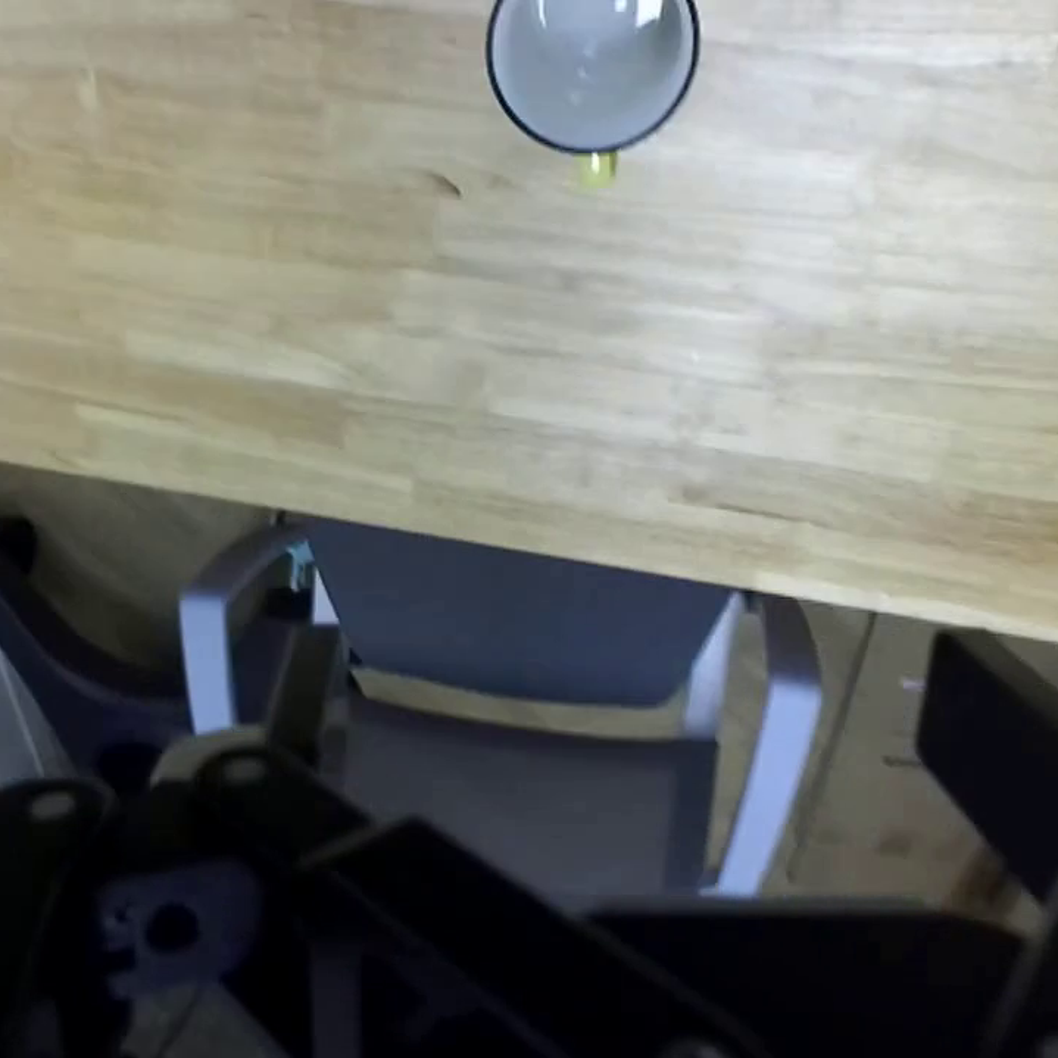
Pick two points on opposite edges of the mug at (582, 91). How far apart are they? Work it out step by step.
Real size ~ 8.9 cm
Edge pixels: (493, 91), (686, 91)
Apparent size = 686 - 493 = 193 px
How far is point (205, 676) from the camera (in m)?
1.115
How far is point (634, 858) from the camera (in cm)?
120.5
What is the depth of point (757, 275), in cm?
63.5
